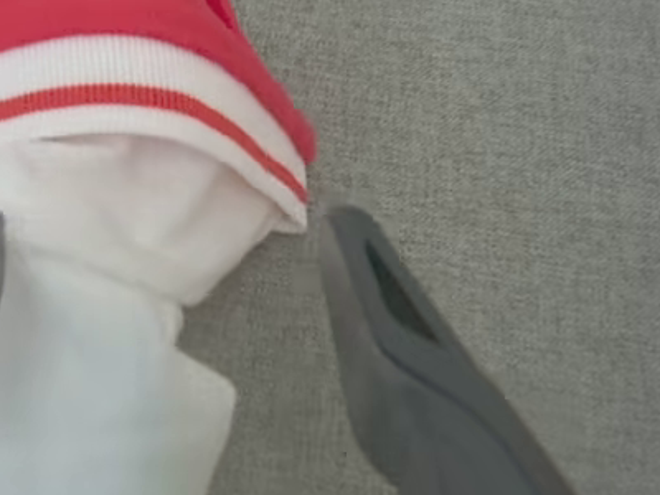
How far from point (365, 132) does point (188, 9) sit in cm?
6.2

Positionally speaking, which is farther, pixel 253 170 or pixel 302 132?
pixel 302 132

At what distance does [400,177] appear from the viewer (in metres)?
0.174

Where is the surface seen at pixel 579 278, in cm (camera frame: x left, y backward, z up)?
(-4.8, -17.2, -0.5)

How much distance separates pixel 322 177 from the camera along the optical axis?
17.2cm

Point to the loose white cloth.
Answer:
(55,378)

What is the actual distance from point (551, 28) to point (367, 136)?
2.10 inches

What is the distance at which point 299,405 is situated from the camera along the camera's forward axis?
6.17 inches

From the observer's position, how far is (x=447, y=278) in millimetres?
168

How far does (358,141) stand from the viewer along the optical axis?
0.176m

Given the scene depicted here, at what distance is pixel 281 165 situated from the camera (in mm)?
138

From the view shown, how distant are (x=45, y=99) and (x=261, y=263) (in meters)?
0.063

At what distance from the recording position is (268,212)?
143 mm

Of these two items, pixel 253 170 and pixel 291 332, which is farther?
pixel 291 332

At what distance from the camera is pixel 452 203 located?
17.4 cm

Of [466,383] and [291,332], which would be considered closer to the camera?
[466,383]

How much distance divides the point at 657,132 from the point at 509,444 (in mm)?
128

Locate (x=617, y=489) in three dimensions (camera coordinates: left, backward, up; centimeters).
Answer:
(-5.0, -16.0, -4.2)
